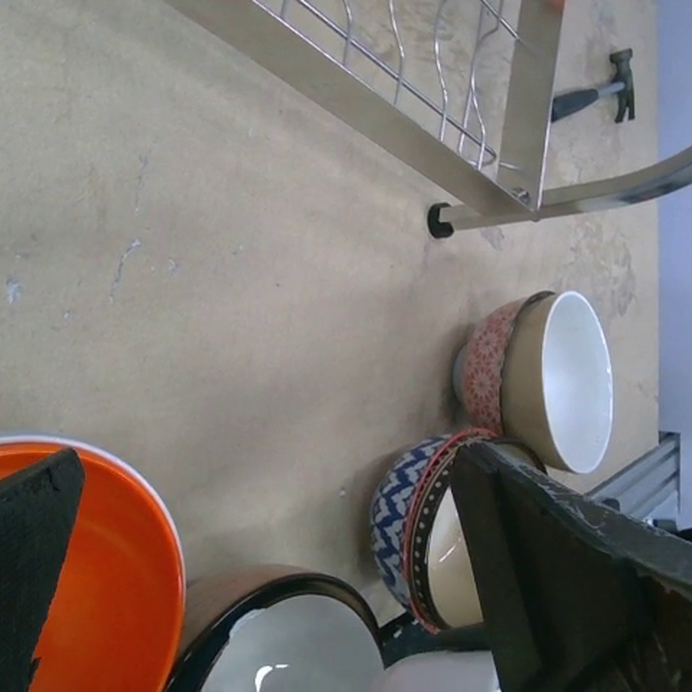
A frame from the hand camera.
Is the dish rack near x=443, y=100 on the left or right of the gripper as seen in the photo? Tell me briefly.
I'd say right.
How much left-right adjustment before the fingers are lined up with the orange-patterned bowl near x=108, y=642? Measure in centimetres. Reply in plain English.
6.1 cm to the left to line up with the orange-patterned bowl near x=108, y=642.
